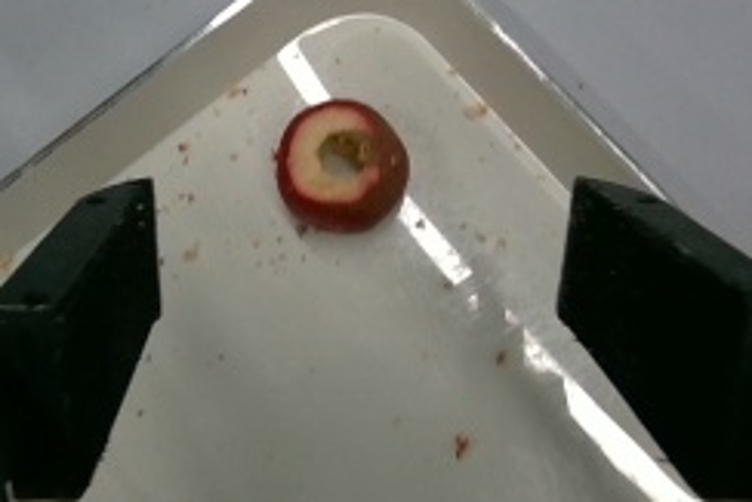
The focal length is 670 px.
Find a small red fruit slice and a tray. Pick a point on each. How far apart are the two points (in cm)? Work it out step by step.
Small red fruit slice: pixel (340, 158), depth ≈ 14.2 cm
Tray: pixel (371, 401), depth ≈ 14.4 cm
Gap in the image plane ≈ 5.3 cm
Depth gap = 14.4 - 14.2 = 0.2 cm
Distance = √(gap in the image plane² + depth gap²) = √(5.3² + 0.2²) = 5.3 cm
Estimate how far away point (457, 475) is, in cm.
13.9
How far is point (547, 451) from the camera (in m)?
0.138
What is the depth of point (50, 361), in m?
0.065
